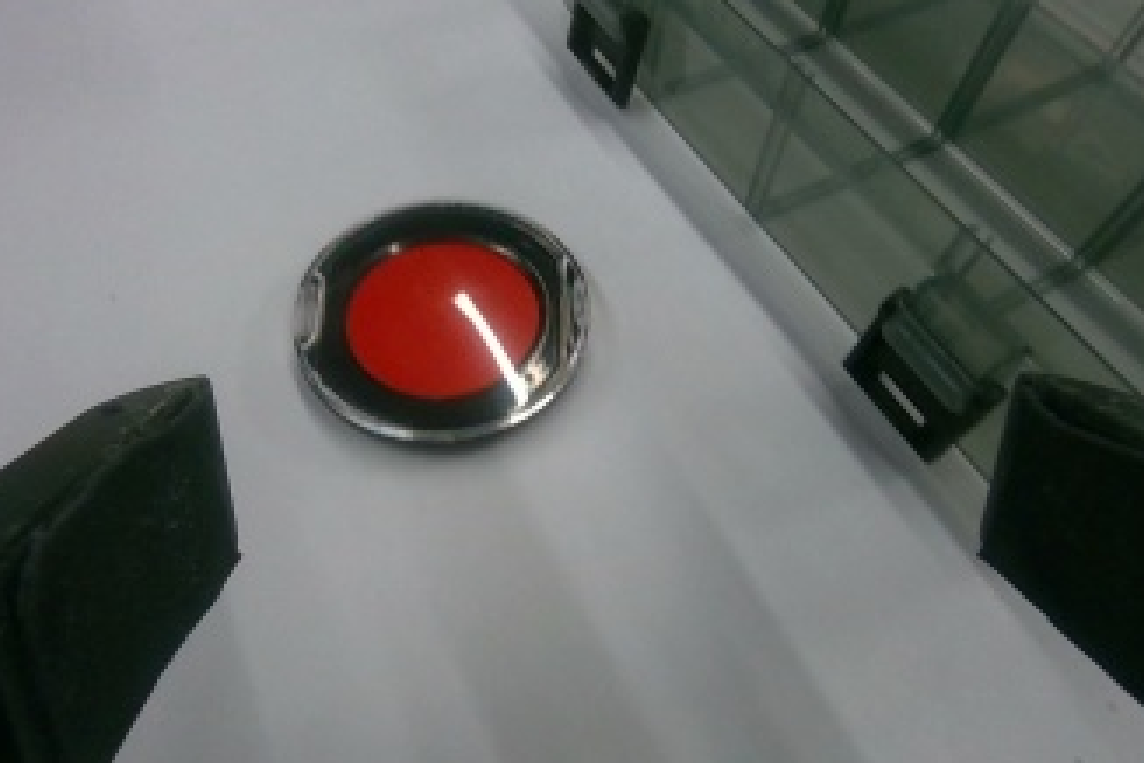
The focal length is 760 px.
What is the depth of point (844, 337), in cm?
16.8
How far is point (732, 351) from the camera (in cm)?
16.5
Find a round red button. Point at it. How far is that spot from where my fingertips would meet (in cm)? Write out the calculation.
Where the fingertips would meet: pixel (611, 460), depth ≈ 11.2 cm
Round red button: pixel (442, 309), depth ≈ 16.0 cm
Forward = object depth - fingertip depth = 16.0 - 11.2 = 4.8 cm
Right of the fingertips ≈ -3.2 cm
Down from the fingertips ≈ -2.9 cm
Total distance = sqrt(forward^2 + right^2 + down^2) = sqrt(4.8^2 + (-3.2)^2 + (-2.9)^2) = 6.5 cm
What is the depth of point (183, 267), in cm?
17.3
